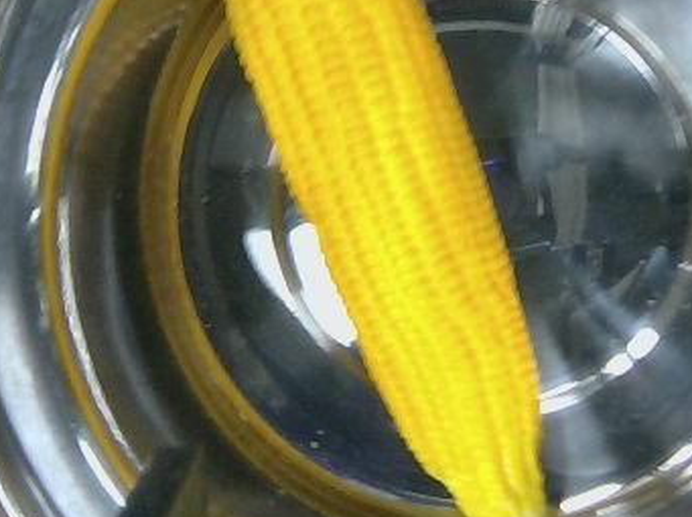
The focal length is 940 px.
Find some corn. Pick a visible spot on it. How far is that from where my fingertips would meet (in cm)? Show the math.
Where the fingertips would meet: at (486, 463), depth ≈ 16.0 cm
Corn: at (346, 69), depth ≈ 23.3 cm
Ahead = object depth - fingertip depth = 23.3 - 16.0 = 7.3 cm
Right of the fingertips ≈ -2.9 cm
Down from the fingertips ≈ -7.1 cm
Total distance = sqrt(ahead^2 + right^2 + down^2) = sqrt(7.3^2 + (-2.9)^2 + (-7.1)^2) = 10.6 cm
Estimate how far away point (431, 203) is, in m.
0.235
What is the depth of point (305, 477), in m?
0.270
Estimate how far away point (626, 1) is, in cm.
29.3
